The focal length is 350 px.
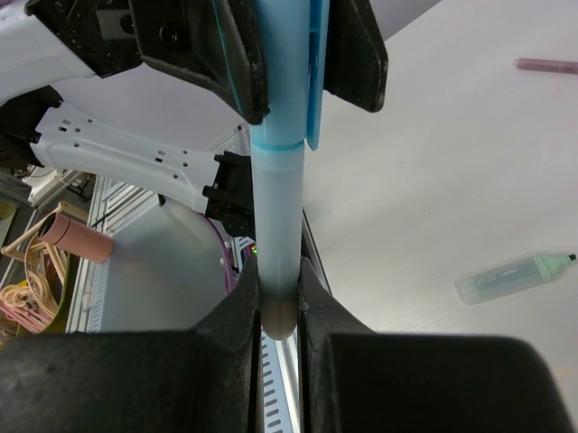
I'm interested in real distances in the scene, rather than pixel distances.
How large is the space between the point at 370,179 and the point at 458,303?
0.657ft

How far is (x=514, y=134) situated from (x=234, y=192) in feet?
1.074

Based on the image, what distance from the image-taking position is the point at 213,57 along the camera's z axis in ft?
0.302

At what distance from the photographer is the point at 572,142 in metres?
0.360

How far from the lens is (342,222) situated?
0.479 metres

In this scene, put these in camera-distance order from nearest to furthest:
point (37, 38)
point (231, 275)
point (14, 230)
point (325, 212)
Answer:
1. point (37, 38)
2. point (325, 212)
3. point (231, 275)
4. point (14, 230)

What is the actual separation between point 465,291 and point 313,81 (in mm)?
338

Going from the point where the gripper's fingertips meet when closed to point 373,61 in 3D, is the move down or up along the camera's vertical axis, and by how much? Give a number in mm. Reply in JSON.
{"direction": "up", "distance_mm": 53}

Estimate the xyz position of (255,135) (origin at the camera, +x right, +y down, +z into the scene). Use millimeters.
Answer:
(-8, -20, 87)

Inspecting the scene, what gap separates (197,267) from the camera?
0.601 meters

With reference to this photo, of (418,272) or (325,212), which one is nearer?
(418,272)

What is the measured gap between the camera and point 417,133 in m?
0.476

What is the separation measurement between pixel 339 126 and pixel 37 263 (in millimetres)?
1444

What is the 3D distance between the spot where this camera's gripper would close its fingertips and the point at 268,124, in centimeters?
7.9

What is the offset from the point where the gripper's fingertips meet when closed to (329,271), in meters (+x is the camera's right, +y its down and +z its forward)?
(0.056, 0.048, 0.305)

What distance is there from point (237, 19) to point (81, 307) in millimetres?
844

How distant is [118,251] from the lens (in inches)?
30.63

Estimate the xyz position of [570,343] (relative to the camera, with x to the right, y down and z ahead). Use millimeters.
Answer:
(234, 104, 289)

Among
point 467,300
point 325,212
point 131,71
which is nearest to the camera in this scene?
point 467,300

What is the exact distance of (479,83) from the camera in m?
0.457

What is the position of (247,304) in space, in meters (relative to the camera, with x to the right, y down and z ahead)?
(-0.011, 0.024, 0.095)

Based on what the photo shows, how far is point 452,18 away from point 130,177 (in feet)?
1.726

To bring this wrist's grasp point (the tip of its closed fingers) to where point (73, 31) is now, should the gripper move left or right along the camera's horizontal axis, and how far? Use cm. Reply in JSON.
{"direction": "left", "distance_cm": 13.4}

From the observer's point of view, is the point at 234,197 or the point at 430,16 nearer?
the point at 234,197

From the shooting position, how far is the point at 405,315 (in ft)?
1.229

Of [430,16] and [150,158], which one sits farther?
[430,16]

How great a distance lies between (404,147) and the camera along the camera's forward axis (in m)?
0.479
